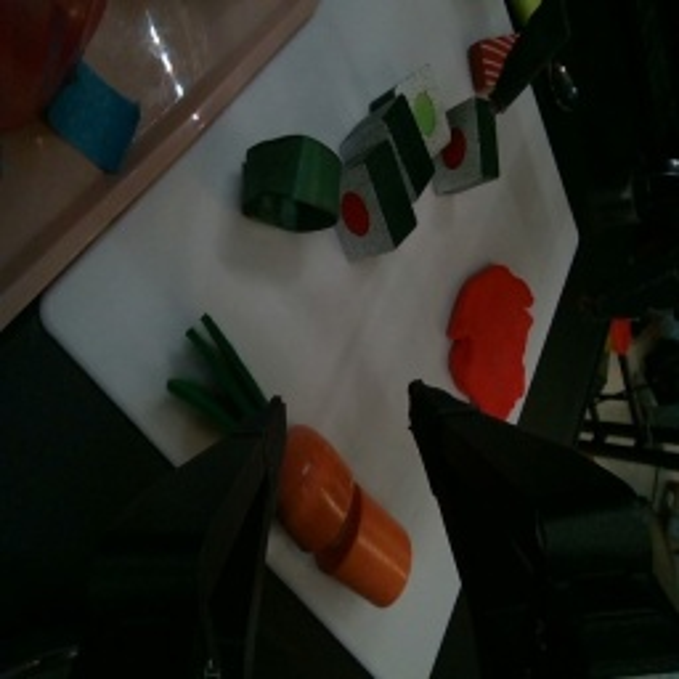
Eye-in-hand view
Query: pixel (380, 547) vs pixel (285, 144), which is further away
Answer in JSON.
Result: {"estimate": "pixel (380, 547)"}
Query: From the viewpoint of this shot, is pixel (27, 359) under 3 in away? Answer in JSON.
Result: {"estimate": false}
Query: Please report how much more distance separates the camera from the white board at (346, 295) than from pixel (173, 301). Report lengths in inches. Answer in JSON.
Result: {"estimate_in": 2.2}
